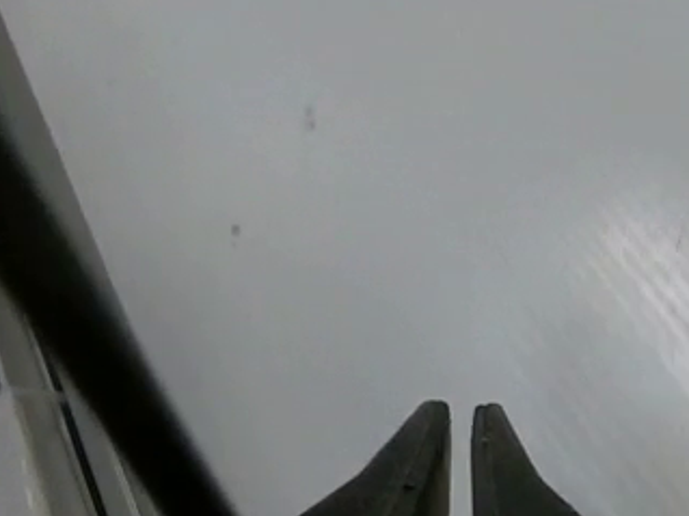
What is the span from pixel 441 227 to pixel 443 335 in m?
0.031

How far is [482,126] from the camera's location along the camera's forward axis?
230 mm

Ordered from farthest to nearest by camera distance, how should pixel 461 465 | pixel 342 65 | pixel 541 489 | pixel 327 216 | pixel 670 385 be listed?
pixel 342 65, pixel 327 216, pixel 461 465, pixel 670 385, pixel 541 489

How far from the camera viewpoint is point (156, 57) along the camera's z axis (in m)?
0.322

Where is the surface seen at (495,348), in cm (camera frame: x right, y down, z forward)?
(3.7, 2.2, 20.2)

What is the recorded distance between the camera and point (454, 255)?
219 mm

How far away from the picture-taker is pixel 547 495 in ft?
0.314

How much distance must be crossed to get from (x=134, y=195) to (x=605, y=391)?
0.178 metres

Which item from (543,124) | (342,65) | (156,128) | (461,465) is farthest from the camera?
(156,128)

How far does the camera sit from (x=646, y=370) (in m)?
0.179

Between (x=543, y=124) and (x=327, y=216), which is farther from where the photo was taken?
(x=327, y=216)

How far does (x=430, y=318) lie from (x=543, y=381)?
3.6 cm

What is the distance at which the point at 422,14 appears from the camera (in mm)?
259

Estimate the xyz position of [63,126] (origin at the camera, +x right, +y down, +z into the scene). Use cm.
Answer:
(-10.1, -4.8, 33.6)

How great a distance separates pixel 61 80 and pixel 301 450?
19.6cm

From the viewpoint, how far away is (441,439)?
0.125 metres

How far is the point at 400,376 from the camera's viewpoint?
214 millimetres

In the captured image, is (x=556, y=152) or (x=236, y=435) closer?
(x=556, y=152)

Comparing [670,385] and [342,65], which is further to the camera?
[342,65]

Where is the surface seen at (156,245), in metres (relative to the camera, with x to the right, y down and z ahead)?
(-0.058, -0.004, 0.283)

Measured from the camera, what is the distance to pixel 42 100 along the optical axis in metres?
0.350

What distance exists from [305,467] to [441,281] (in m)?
0.059

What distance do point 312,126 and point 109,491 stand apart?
4.86 inches
